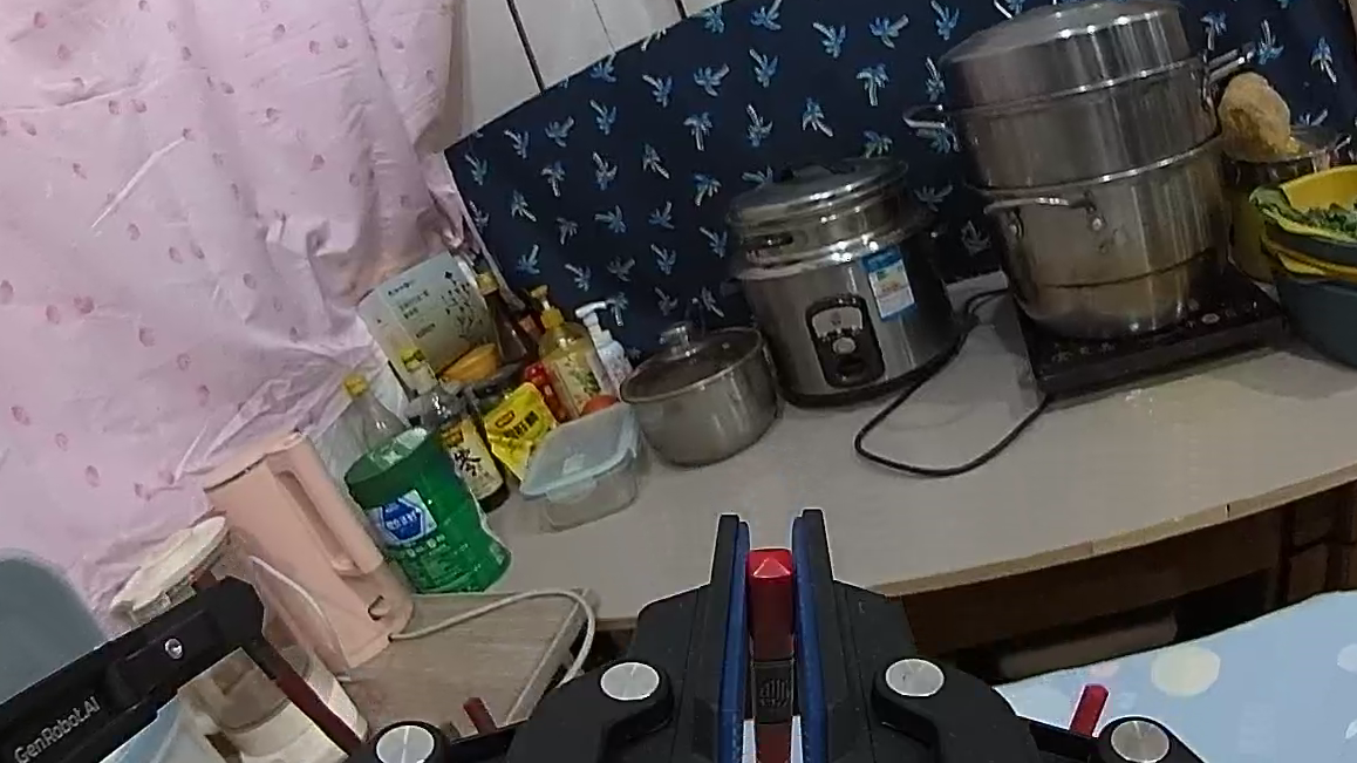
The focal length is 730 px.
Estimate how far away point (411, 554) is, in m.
0.71
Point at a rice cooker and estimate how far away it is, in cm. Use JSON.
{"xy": [830, 246], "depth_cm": 80.1}
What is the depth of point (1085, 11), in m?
0.57
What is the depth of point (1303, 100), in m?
0.74
